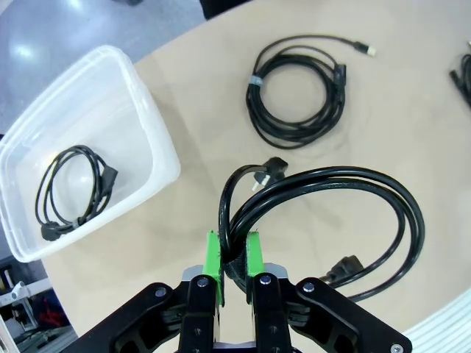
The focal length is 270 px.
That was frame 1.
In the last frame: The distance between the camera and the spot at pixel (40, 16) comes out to 159.3 centimeters.
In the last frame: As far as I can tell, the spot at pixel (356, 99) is 34.4 centimeters from the camera.
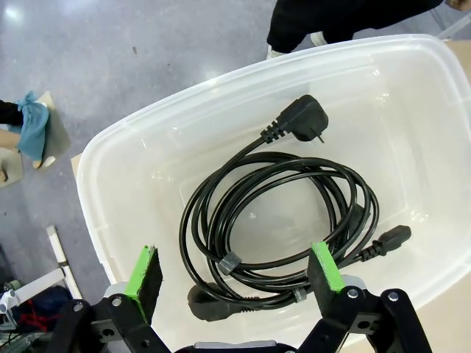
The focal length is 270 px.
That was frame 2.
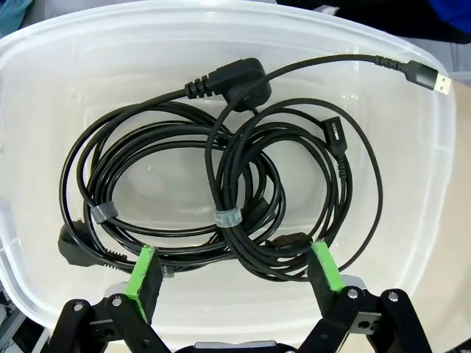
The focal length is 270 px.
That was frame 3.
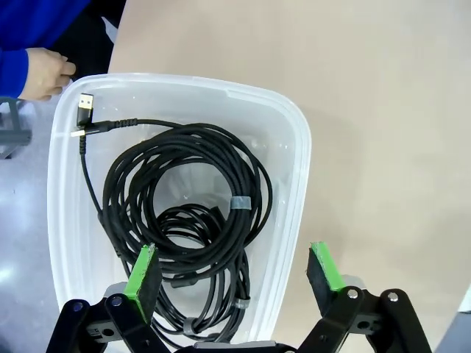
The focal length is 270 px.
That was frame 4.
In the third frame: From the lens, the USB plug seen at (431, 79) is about 12.9 centimeters away.
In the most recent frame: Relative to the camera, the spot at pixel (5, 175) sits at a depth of 133.4 centimeters.
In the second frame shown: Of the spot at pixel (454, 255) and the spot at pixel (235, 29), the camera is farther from the spot at pixel (235, 29).
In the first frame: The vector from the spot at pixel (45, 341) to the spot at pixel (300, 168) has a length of 196.5 centimeters.
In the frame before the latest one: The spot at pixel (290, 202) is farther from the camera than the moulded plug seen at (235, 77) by 7.7 centimeters.
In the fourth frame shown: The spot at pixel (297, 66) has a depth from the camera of 27.3 centimeters.
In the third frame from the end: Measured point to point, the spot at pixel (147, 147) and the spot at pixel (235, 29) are 117.2 centimeters apart.
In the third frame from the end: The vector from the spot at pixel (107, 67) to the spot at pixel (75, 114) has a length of 30.0 centimeters.
